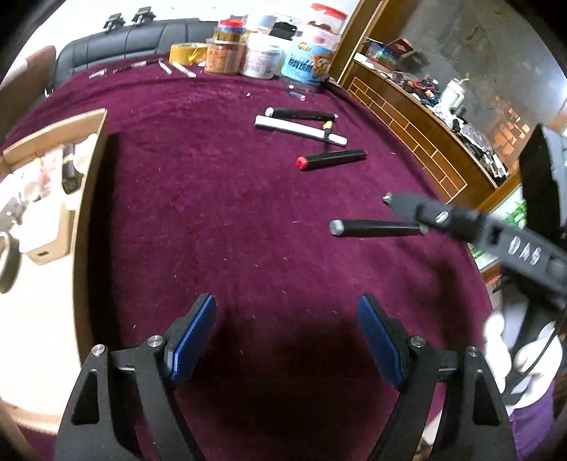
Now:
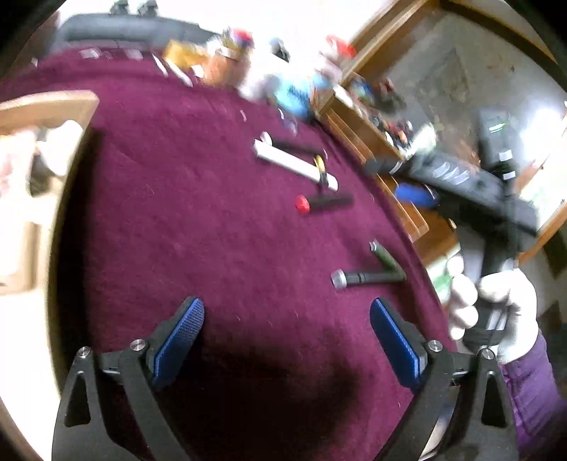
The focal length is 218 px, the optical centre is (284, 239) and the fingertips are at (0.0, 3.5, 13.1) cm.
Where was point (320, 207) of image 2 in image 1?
[323, 164]
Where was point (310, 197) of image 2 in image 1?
[313, 156]
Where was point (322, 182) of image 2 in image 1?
[326, 138]
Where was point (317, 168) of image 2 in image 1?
[322, 129]
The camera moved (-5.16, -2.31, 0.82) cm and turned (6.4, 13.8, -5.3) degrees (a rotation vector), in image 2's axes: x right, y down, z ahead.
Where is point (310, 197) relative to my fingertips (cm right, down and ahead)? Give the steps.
Match in image 1: (313, 156)
Lens distortion: small
Without the rotation = (313, 156) rotated by (-6.4, -13.8, 5.3) degrees = (266, 184)
Disparity in x = 266 - 310 = -44 px
Pixels from centre = 266 - 284 = -18 px
Depth = (focal length · move right - pixels from centre · move ahead) / disparity = (218 · (-5.16) - (-18) · 0.82) / (-44) = (-1124.88 - (-14.76)) / (-44) = -1110.12 / (-44) = 25.2 cm
Right of the camera = (x - centre x) · depth / focal length = (310 - 284) · 25.2 / 218 = 3.0 cm
Down from the camera = (y - centre y) · depth / focal length = (197 - 239) · 25.2 / 218 = -4.9 cm
Offset = (right, down, depth) - fingertips = (3.0, -4.9, 25.2) - (0.0, 3.5, 13.1) = (3.0, -8.4, 12.1) cm
If I closed now, would that point be between the fingertips? no
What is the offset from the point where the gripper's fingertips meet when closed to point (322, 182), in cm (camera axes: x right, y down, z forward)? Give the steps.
Match in image 1: (326, 138)
Lens distortion: too large to triangulate
Depth ≈ 30.9 cm
Right of the camera ≈ 5.5 cm
Down from the camera ≈ -8.4 cm
Offset = (right, down, depth) - fingertips = (5.5, -8.4, 30.9) - (0.0, 3.5, 13.1) = (5.5, -11.9, 17.8) cm
If I closed now, would that point be between the fingertips? no
